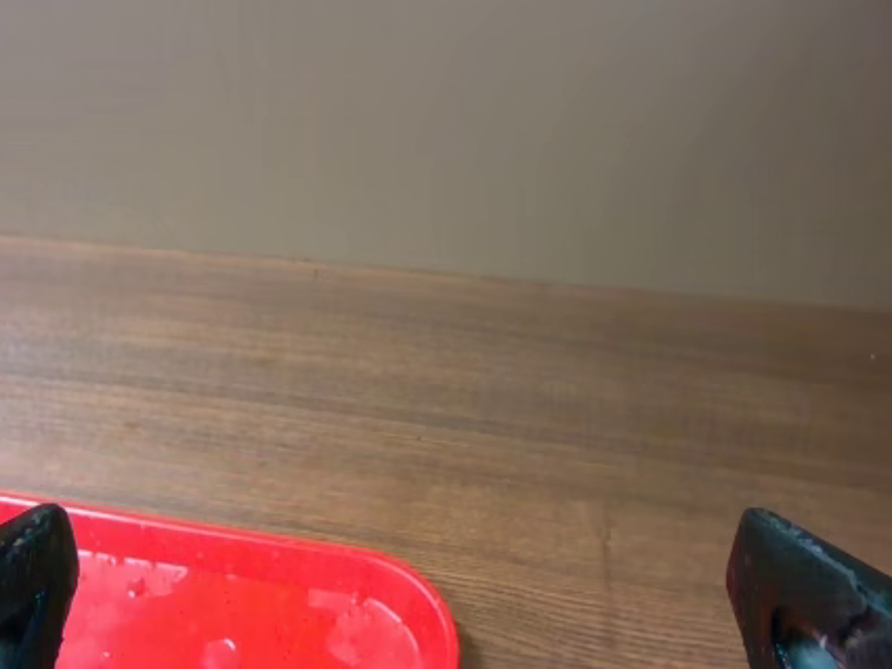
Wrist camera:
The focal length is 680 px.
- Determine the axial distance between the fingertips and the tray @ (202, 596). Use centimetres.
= 14.2
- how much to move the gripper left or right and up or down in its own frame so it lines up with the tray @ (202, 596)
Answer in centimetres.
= left: 8.9 / down: 17.6
